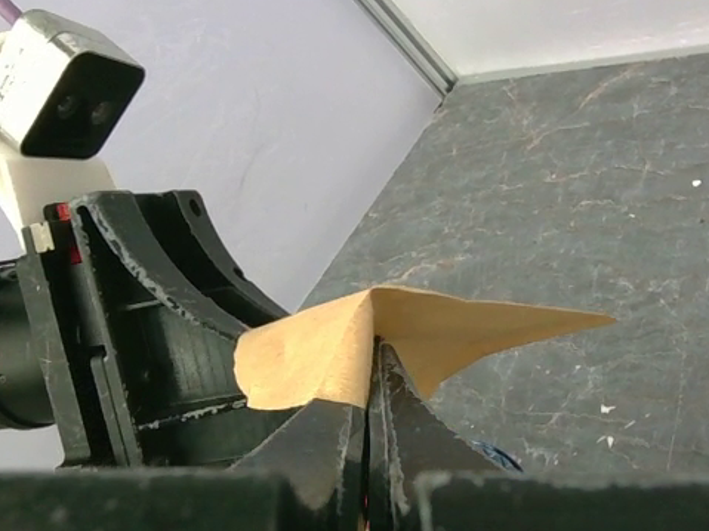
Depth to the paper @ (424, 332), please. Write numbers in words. fifteen centimetres
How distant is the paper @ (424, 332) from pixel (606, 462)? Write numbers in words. thirty-three centimetres
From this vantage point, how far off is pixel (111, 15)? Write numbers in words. seventy-eight centimetres
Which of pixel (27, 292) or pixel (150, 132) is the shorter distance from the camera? pixel (27, 292)
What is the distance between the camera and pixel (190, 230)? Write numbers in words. twenty-four centimetres
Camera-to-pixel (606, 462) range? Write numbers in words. forty-two centimetres
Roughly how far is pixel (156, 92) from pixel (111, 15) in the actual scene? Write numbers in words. ten centimetres
